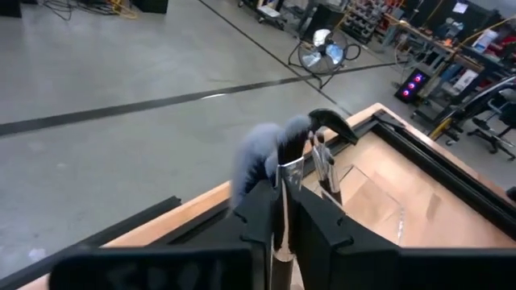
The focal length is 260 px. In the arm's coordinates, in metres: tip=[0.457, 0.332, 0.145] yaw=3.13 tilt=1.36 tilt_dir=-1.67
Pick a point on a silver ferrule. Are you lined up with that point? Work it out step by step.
Silver ferrule: pixel (291, 172)
Going straight down, the gripper lands at: (284, 192)
Offset right in the image ≈ -0.003 m
Offset up in the image ≈ -0.001 m
Image right, in the arm's axes = (cos(yaw), sin(yaw)) = (cos(3.13), sin(3.13)) = (-1.000, 0.012)
Image up, in the arm's axes = (-sin(yaw), cos(yaw)) = (-0.012, -1.000)
Move = offset right · image right + offset up · image up = -0.003 · (-1.000, 0.012) + (-0.001) · (-0.012, -1.000) = (0.003, 0.001) m
Target = tip + move = (0.457, 0.332) + (0.003, 0.001) = (0.460, 0.333) m
Length of the move = √(0.003² + 0.001²) = 0.003 m
Lined up (within 0.02 m)? 0.003 < 0.02, so yes
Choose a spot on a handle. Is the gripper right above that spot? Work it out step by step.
Handle: pixel (280, 259)
Going straight down, the gripper lands at: (284, 192)
Offset right in the image ≈ 0.003 m
Offset up in the image ≈ -0.022 m
Image right, in the arm's axes = (cos(yaw), sin(yaw)) = (cos(3.13), sin(3.13)) = (-1.000, 0.012)
Image up, in the arm's axes = (-sin(yaw), cos(yaw)) = (-0.012, -1.000)
Move = offset right · image right + offset up · image up = 0.003 · (-1.000, 0.012) + (-0.022) · (-0.012, -1.000) = (-0.003, 0.022) m
Target = tip + move = (0.457, 0.332) + (-0.003, 0.022) = (0.454, 0.354) m
Length of the move = √((-0.003)² + 0.022²) = 0.022 m
Lined up (within 0.02 m)? 0.022 ≥ 0.02, so no
